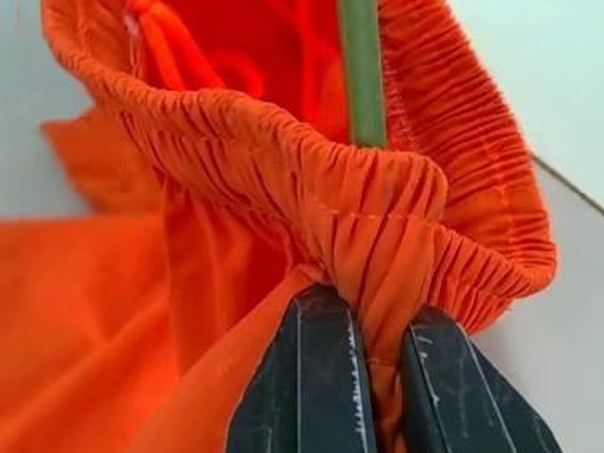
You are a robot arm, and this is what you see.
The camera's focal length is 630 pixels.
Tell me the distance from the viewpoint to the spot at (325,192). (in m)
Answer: 0.08 m
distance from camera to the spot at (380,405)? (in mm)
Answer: 79 mm
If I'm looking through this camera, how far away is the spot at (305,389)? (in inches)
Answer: 3 in
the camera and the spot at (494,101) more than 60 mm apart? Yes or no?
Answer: Yes
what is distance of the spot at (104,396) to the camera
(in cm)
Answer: 21 cm
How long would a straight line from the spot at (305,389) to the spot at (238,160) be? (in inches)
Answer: 2 in
